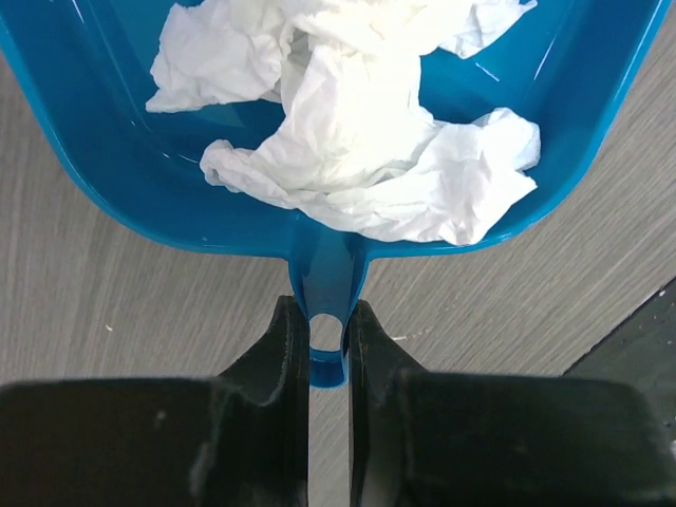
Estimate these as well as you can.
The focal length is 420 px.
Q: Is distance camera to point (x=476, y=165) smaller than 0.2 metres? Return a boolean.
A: true
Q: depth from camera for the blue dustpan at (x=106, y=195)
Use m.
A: 0.094 metres
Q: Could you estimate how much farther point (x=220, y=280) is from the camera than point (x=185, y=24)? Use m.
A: 0.100 metres
